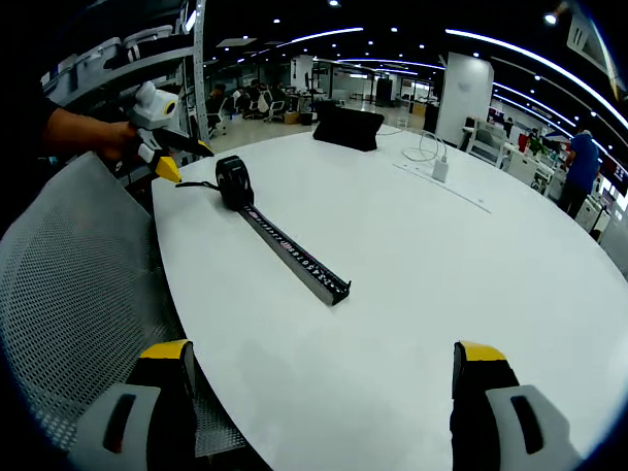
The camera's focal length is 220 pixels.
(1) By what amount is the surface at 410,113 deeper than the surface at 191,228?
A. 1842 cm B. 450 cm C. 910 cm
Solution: B.
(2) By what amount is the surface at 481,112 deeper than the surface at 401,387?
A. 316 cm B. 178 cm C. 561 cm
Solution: A.
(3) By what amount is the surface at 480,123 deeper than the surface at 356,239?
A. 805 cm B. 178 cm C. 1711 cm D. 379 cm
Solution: B.
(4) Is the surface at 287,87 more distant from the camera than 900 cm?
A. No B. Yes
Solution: A.
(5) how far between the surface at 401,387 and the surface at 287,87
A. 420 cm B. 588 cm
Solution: B.
